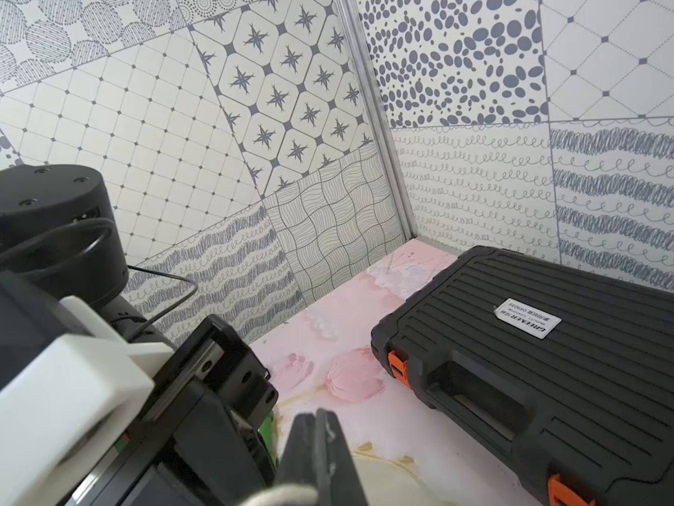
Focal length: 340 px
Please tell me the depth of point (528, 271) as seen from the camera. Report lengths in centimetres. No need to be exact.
53

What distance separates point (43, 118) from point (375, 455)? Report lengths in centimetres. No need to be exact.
73

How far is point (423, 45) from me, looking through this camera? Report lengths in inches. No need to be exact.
24

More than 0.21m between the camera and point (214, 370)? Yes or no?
no

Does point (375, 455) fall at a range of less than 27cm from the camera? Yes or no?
no

